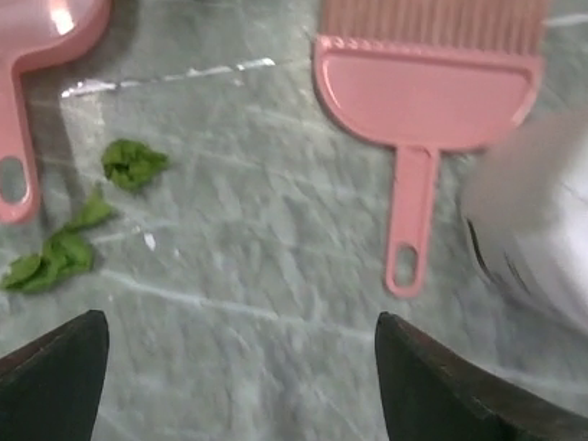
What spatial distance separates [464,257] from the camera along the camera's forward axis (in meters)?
0.318

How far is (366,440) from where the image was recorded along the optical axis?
1.032 feet

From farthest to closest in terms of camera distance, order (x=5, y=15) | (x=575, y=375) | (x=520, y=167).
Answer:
(x=575, y=375), (x=5, y=15), (x=520, y=167)

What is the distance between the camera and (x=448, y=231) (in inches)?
12.48

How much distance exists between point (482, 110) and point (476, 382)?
0.244 m

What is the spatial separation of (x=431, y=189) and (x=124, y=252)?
16.9 centimetres

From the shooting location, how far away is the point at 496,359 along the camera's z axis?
12.57 inches

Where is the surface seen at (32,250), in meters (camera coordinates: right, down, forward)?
(-0.142, 0.016, 0.299)

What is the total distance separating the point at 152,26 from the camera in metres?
0.303

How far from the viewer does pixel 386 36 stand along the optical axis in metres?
0.310

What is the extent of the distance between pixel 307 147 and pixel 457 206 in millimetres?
88

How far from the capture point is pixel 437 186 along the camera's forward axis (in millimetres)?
316

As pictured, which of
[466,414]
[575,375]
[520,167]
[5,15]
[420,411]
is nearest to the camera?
[466,414]

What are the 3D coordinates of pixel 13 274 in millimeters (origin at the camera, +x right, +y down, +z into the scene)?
(-145, 28, 283)

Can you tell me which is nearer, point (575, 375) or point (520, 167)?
point (520, 167)

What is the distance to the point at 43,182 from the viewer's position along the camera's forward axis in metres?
0.299

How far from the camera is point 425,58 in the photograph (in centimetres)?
31.0

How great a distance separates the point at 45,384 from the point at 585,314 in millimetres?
193

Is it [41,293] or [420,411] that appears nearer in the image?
[420,411]

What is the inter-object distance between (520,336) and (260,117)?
0.189 metres

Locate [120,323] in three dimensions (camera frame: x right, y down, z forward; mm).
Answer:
(-95, 57, 303)

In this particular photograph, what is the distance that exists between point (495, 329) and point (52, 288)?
0.246 meters
